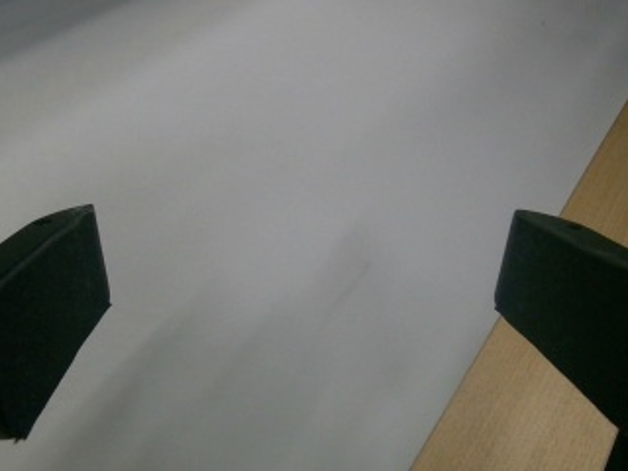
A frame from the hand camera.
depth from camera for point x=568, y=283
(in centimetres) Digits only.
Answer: 8.0
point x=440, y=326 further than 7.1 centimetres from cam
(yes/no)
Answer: yes
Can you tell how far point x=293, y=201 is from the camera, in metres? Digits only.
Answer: 0.159
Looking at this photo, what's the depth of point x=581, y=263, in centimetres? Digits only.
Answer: 7.7
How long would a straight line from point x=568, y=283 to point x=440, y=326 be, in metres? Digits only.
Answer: 0.069
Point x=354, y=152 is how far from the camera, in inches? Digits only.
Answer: 7.0
